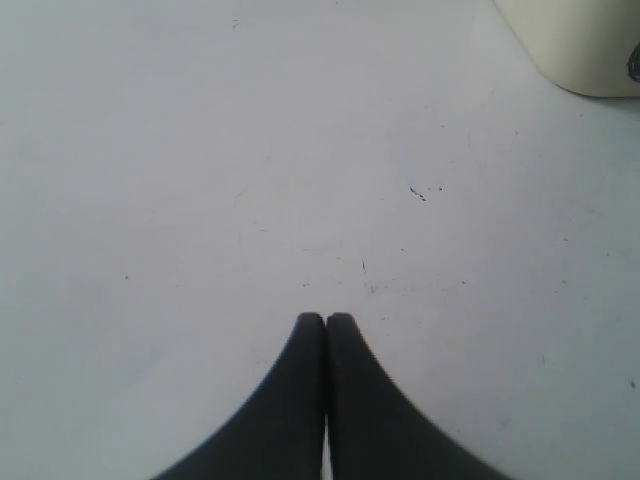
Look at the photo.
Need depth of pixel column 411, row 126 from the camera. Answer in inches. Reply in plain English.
13.9 in from the camera.
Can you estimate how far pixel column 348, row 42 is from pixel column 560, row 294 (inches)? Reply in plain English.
The distance is about 10.8 in.
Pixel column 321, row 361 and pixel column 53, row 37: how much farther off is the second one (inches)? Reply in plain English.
About 12.4 in further away.
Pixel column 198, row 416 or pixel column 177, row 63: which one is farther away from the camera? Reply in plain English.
Pixel column 177, row 63 is more distant.
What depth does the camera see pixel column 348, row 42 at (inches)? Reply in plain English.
It's 16.9 in away.
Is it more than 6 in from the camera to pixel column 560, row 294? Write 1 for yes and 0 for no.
1
